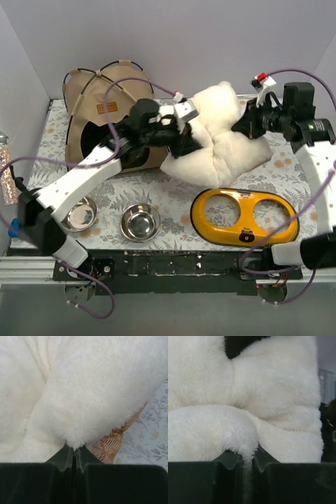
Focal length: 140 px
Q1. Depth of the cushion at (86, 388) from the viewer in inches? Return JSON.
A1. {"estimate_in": 4.7}

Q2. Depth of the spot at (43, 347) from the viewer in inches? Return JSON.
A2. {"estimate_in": 6.9}

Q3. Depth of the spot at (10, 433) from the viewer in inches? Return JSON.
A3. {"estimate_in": 6.3}

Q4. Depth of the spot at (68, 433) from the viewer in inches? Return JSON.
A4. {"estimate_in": 4.5}

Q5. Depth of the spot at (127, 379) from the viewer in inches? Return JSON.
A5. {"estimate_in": 4.5}

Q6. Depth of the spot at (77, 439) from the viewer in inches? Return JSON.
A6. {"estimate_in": 4.3}

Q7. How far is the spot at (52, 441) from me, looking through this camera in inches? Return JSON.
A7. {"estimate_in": 5.1}

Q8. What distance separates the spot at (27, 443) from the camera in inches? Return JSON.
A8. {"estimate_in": 5.4}

